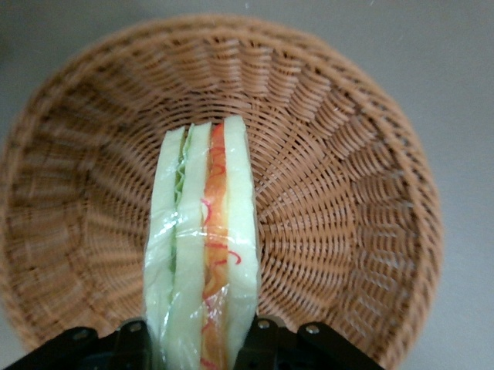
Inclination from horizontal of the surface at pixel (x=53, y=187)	62°
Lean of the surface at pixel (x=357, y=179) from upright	46°
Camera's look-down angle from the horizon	84°
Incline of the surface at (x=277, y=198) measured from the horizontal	6°
